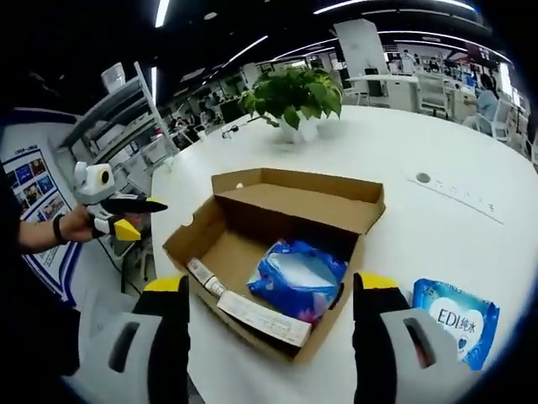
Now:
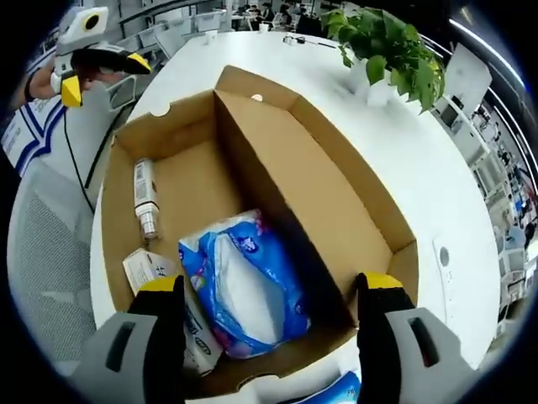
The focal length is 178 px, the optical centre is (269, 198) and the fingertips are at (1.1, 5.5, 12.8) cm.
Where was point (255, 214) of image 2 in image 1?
[280, 239]
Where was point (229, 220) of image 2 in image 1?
[268, 249]
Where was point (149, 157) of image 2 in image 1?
[195, 256]
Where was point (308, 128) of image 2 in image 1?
[280, 184]
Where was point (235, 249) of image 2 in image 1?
[281, 255]
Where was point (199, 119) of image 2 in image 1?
[215, 217]
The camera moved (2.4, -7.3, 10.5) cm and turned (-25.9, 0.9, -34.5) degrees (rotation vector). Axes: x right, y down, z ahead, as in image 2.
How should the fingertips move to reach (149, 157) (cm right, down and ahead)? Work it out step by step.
Match in image 1: (195, 256)
Lens distortion: too large to triangulate
Estimated depth ~ 21.8 cm
Right of the camera ~ -18.2 cm
Down from the camera ~ -6.2 cm
From the fingertips = (right, down, depth) - fingertips = (-18.2, -6.2, 21.8) - (1.1, 5.5, 12.8) = (-19.3, -11.7, 9.0) cm
Between the fingers? no
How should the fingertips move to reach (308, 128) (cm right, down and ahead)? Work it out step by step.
Match in image 1: (280, 184)
Lens distortion: too large to triangulate
Estimated depth ~ 26.5 cm
Right of the camera ~ 6.2 cm
Down from the camera ~ -11.3 cm
From the fingertips = (right, down, depth) - fingertips = (6.2, -11.3, 26.5) - (1.1, 5.5, 12.8) = (5.1, -16.8, 13.7) cm
Between the fingers? no
